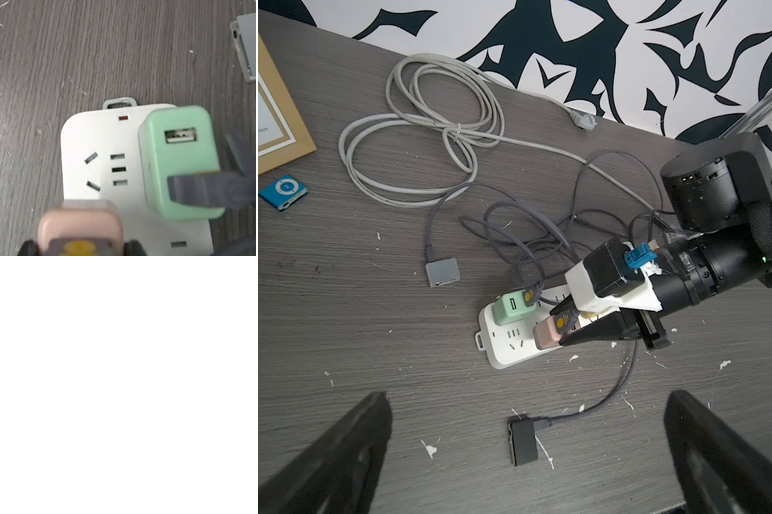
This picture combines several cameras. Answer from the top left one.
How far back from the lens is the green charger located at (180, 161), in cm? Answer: I'd estimate 12.2 cm.
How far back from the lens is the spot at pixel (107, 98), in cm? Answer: I'd estimate 19.9 cm.
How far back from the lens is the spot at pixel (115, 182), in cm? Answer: I'd estimate 16.1 cm.
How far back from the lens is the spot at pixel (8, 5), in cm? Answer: I'd estimate 20.5 cm.
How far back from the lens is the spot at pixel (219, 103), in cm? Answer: I'd estimate 20.1 cm.
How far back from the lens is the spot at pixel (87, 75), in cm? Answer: I'd estimate 20.0 cm.
